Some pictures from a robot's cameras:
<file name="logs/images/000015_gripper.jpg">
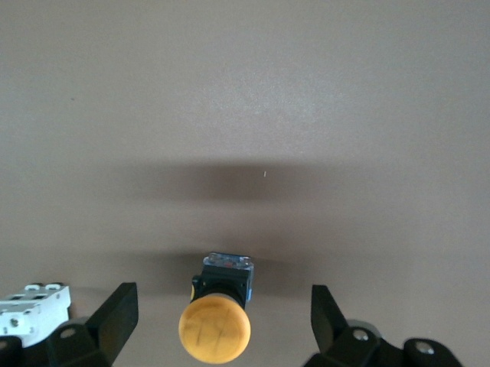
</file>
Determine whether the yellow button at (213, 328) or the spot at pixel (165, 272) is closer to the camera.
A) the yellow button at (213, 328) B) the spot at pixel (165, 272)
A
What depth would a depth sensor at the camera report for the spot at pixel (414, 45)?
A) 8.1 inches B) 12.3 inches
A
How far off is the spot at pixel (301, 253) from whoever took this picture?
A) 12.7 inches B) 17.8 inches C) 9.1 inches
C
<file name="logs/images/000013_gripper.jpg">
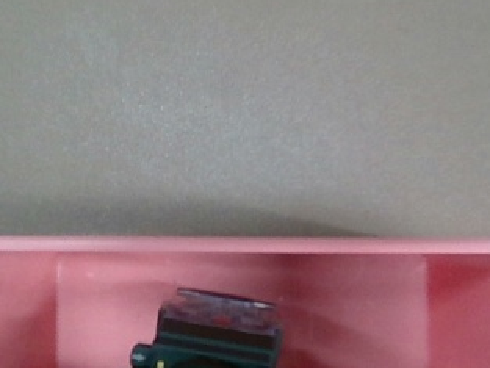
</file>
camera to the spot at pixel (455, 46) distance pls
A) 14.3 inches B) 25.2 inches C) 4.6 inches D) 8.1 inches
D
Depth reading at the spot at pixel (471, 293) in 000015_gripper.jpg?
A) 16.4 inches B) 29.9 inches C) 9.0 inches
C
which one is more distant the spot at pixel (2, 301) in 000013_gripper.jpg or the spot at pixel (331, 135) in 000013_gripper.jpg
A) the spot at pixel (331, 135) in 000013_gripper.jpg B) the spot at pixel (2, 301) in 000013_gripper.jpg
A
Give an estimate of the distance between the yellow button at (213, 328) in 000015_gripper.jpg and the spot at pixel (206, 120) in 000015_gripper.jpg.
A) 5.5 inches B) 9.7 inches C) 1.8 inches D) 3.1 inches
A
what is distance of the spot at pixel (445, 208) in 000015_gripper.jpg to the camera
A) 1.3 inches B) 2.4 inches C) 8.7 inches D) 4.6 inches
C
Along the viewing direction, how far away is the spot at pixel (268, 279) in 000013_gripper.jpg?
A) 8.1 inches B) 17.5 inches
A
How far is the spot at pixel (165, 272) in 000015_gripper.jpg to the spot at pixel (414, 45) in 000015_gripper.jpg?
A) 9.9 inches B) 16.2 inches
A
